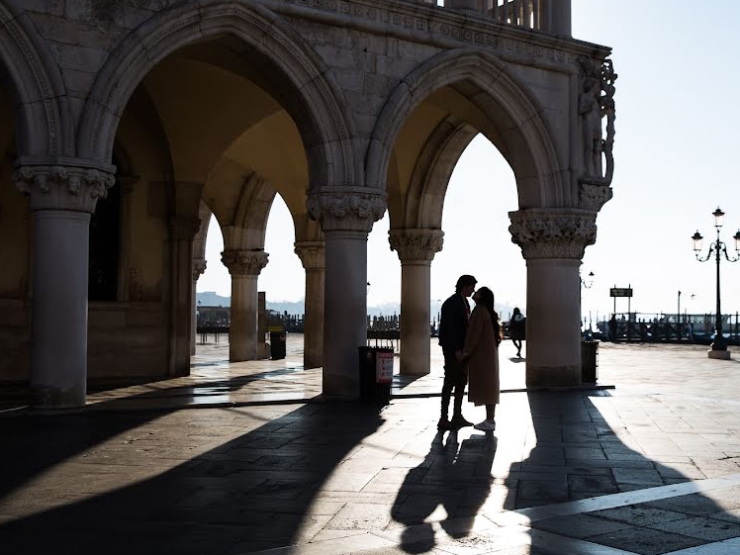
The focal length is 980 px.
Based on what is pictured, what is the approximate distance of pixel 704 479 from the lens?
712 cm

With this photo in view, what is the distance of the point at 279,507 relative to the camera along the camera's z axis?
605 centimetres

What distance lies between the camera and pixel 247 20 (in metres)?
12.1

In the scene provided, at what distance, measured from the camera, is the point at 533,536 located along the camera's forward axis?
5.30 metres

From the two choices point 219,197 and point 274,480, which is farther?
point 219,197

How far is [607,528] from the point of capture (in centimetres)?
552

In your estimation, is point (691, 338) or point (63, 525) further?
point (691, 338)

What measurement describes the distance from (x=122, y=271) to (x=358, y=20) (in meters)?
6.57

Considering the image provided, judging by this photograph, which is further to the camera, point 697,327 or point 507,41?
point 697,327

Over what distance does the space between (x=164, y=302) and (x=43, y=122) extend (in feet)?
21.8

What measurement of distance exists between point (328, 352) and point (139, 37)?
182 inches

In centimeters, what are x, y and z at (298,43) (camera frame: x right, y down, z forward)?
(-91, -299, 1245)

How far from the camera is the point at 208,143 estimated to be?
1758 centimetres

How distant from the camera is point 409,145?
743 inches

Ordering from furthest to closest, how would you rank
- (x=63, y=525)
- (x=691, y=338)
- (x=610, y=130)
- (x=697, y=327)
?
(x=697, y=327) > (x=691, y=338) > (x=610, y=130) > (x=63, y=525)

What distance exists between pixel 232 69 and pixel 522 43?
173 inches

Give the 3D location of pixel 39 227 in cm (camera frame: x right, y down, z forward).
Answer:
(-368, -56, 1091)

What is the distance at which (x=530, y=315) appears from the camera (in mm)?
15061

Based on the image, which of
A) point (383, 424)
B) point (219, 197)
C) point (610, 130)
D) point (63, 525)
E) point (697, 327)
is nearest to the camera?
point (63, 525)

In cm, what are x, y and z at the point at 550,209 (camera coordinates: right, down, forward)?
(275, -104, 1484)

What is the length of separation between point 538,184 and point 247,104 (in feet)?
18.3

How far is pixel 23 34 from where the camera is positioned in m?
10.7

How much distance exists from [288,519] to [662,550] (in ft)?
6.86
